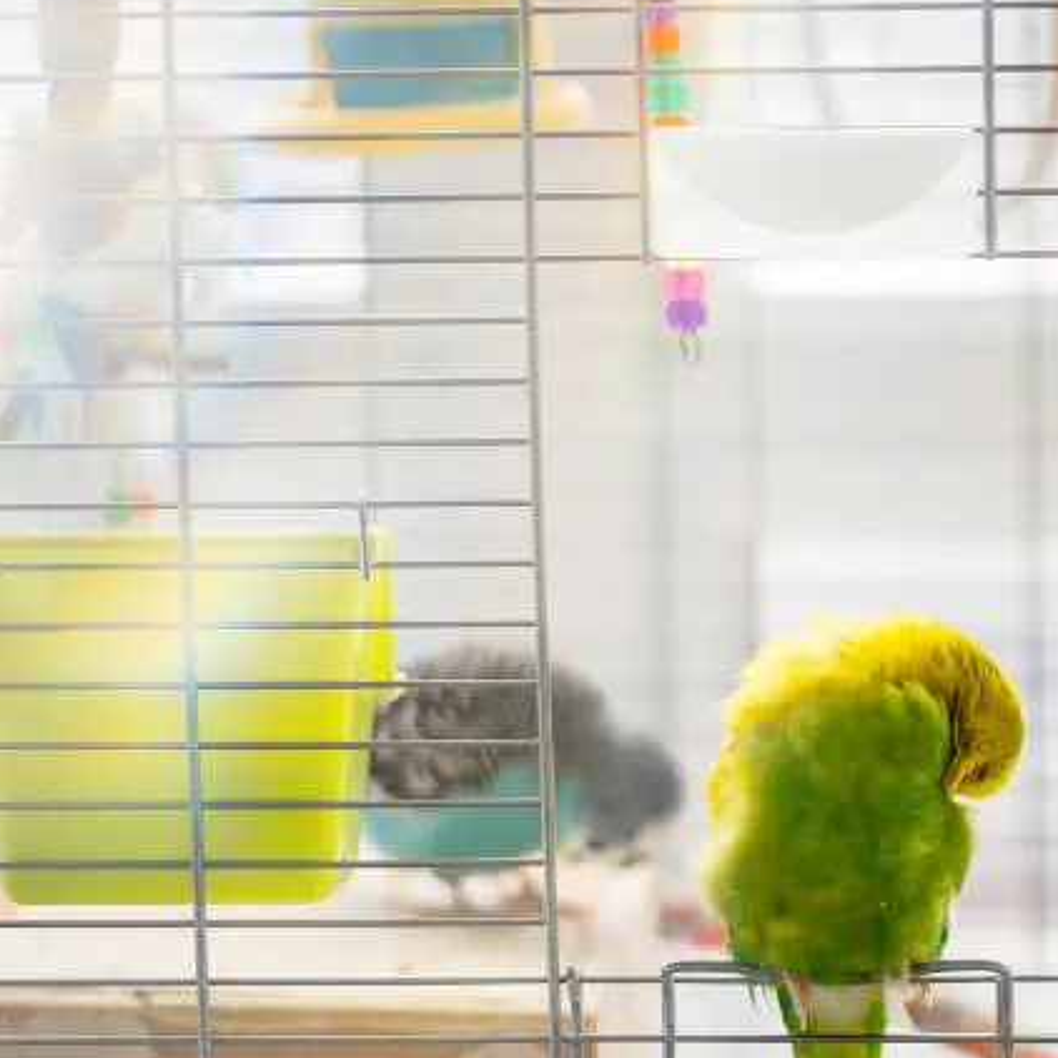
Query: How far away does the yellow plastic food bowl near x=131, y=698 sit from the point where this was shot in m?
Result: 0.952
